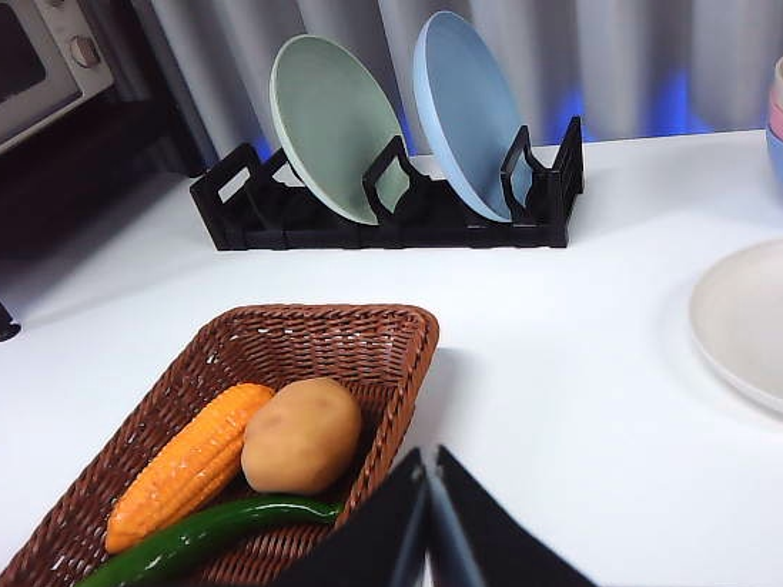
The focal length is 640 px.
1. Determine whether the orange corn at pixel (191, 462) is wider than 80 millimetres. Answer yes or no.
no
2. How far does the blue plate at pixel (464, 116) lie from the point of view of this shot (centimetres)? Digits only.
61.5
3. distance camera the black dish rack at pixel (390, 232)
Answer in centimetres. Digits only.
65.8
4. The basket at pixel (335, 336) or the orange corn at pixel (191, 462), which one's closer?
orange corn
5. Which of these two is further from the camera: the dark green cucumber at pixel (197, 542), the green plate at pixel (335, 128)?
green plate
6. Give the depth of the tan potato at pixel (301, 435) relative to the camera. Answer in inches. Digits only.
15.0
